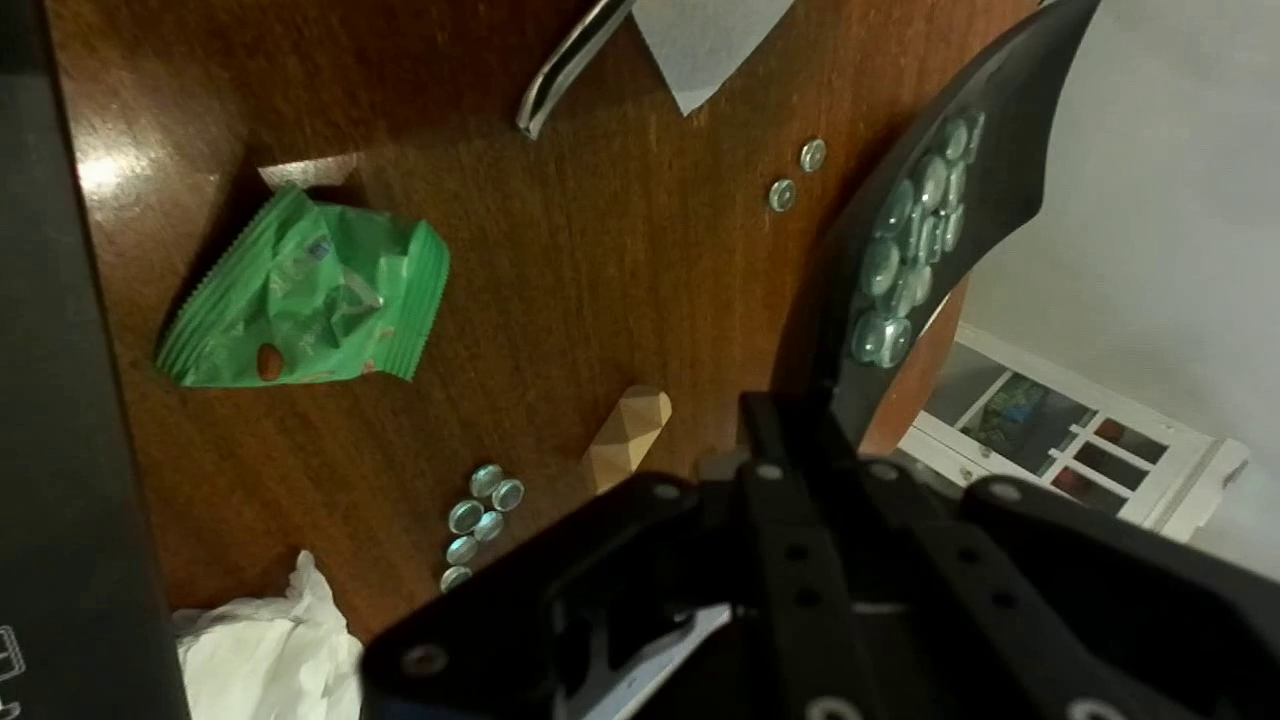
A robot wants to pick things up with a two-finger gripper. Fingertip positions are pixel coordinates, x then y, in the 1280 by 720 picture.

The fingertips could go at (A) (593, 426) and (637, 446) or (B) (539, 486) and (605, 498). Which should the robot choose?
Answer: A

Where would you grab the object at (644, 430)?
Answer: [[594, 487], [659, 371]]

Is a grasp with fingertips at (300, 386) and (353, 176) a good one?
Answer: Yes

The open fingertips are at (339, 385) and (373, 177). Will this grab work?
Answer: Yes

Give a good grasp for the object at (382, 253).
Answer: [[300, 387], [347, 175]]

